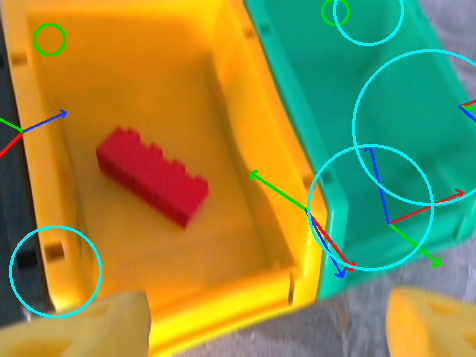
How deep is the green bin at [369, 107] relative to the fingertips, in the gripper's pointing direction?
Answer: 23.6 cm along the approach axis.
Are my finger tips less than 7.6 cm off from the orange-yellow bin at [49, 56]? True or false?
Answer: False
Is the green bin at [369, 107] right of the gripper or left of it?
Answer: From what I can see, right.
